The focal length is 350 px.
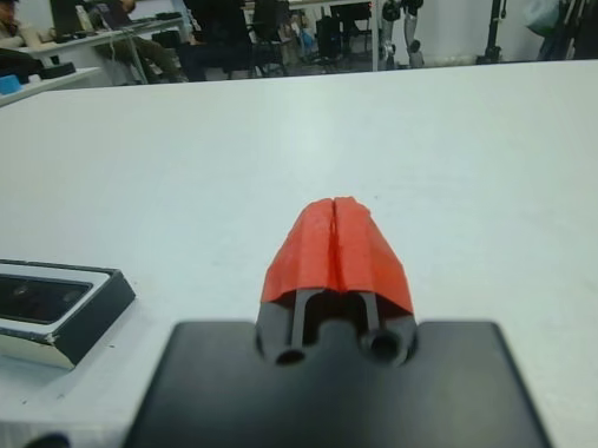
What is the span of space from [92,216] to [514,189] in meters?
0.343

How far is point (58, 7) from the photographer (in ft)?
9.723

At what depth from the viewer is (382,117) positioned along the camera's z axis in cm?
44.8

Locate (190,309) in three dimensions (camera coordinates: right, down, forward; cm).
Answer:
(-5.9, 4.7, 19.8)

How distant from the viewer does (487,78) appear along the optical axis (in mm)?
555

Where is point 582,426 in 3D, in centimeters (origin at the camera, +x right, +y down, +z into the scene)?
(10.1, 7.2, 11.2)

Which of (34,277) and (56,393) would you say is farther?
(34,277)

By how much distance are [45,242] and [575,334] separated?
34.9 centimetres

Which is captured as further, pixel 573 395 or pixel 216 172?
pixel 216 172

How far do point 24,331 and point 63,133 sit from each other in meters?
0.499

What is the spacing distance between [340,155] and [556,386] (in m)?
0.272

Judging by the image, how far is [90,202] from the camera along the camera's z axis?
34.1cm

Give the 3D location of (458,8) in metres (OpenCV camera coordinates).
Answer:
(1.358, -1.836, 2.957)

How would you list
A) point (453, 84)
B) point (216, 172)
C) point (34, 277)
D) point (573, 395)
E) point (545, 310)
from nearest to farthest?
point (573, 395) → point (545, 310) → point (34, 277) → point (216, 172) → point (453, 84)

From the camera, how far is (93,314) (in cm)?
18.7

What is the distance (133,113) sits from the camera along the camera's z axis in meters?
0.629

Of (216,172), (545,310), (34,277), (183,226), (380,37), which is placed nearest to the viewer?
(545,310)

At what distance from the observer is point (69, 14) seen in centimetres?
304.1

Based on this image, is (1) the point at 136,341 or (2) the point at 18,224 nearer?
(1) the point at 136,341

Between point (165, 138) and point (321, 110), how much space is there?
214 mm

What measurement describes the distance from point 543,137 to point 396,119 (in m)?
0.162

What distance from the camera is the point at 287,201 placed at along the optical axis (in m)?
0.289

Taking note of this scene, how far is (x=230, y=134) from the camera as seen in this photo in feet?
1.506
